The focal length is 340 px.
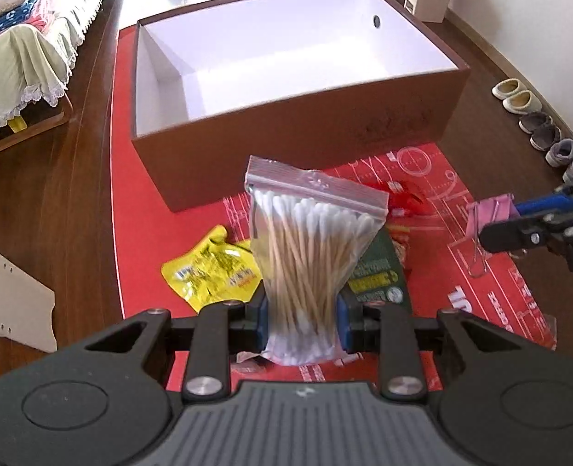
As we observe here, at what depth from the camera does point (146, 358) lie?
73 millimetres

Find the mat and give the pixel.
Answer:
(137, 169)

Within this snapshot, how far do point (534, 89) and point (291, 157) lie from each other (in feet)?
5.994

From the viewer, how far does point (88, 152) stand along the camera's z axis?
4.144ft

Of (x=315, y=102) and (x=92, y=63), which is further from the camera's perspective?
(x=92, y=63)

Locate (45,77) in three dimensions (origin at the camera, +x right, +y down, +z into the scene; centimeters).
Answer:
(-102.3, -61.5, 106.2)

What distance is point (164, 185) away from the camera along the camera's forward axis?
31.4 centimetres

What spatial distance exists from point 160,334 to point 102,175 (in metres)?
1.338

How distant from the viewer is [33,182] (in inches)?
47.19

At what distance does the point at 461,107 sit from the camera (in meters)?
1.389

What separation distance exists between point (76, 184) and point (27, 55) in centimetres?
60.1

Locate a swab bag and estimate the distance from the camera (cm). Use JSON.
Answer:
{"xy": [314, 252], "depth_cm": 14.8}

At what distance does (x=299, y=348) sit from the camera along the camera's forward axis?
0.471 feet

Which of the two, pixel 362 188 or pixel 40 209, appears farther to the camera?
pixel 40 209

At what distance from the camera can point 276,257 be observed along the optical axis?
146mm

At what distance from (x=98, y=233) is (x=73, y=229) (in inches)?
4.93

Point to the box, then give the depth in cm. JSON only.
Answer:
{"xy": [293, 132], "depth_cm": 31.0}

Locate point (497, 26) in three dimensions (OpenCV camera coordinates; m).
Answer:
(1.221, -1.177, 1.444)

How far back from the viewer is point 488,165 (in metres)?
1.229

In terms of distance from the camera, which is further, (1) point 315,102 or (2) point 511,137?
(2) point 511,137
